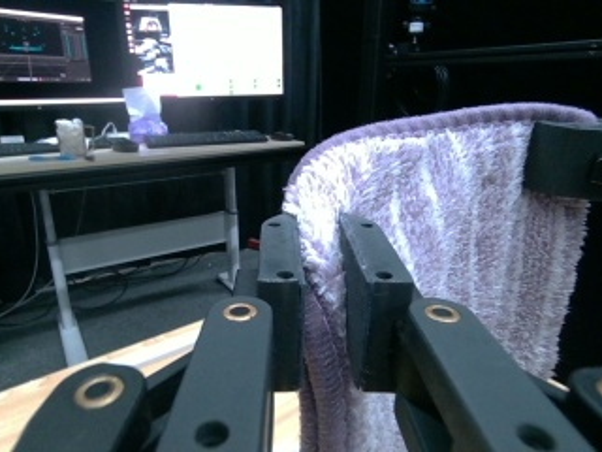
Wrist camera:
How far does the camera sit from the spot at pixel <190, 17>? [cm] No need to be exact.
152 centimetres
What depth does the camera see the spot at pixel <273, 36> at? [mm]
1680 millimetres
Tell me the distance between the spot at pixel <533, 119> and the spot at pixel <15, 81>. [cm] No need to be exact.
160 centimetres
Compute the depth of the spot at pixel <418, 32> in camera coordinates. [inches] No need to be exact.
54 inches
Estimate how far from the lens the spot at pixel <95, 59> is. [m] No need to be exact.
1.42 metres
